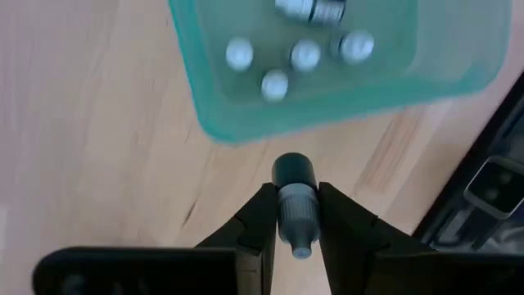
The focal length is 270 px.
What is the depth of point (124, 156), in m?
0.218
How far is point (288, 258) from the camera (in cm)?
27.5
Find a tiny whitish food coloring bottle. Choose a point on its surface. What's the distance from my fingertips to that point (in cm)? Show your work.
Where the fingertips would meet: pixel (288, 196), depth ≈ 11.0 cm
Tiny whitish food coloring bottle: pixel (239, 50), depth ≈ 17.8 cm
Forward = object depth − fingertip depth = 17.8 − 11.0 = 6.8 cm
Right of the fingertips ≈ -2.7 cm
Down from the fingertips ≈ -8.6 cm
Distance = √(forward² + right² + down²) = √(6.8² + (-2.7)² + (-8.6)²) = 11.3 cm
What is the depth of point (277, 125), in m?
0.226
